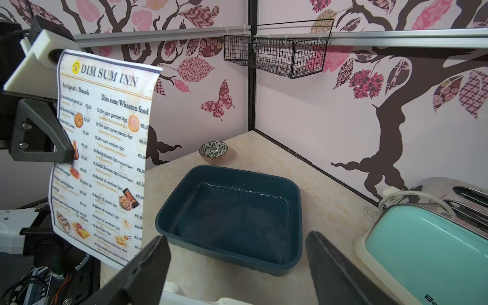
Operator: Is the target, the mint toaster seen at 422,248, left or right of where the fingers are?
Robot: Right.
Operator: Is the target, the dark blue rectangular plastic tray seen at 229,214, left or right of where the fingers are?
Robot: Left.
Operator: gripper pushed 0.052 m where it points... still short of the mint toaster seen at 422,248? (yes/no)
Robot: Yes.
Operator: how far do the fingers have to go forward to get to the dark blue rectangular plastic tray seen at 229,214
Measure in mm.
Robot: 307 mm.
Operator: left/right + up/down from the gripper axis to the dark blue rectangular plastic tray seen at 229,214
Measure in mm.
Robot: Left by 28 mm, down by 305 mm.
